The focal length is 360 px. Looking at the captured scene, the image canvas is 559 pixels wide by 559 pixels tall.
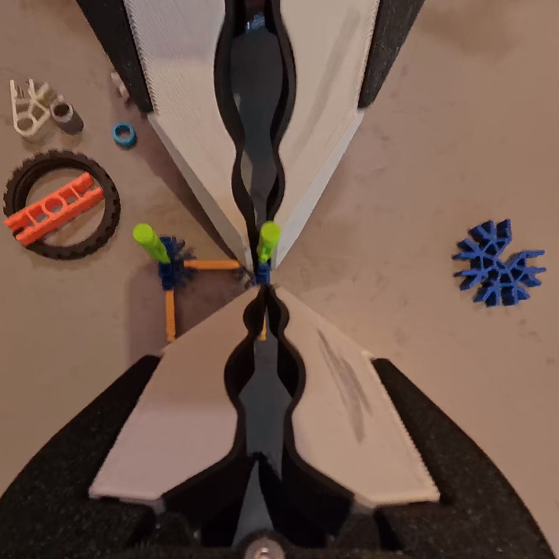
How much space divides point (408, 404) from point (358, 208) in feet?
0.345

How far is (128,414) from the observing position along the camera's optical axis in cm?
7.4

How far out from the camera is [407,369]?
156mm

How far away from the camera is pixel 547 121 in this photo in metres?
0.182

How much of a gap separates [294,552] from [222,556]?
0.034 ft

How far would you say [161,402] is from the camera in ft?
0.256

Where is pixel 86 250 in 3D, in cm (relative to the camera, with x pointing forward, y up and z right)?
(14.9, 1.0, -8.0)

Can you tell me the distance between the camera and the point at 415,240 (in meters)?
0.167

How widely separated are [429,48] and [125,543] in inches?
8.49

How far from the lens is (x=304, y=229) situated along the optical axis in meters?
0.164

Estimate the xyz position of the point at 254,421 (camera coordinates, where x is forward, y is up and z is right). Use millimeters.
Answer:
(146, -61, -11)

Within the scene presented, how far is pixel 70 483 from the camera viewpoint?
0.059m

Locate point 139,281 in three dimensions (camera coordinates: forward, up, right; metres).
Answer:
(0.154, -0.002, -0.060)

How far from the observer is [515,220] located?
0.565 feet

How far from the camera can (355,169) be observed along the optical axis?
17.1 cm
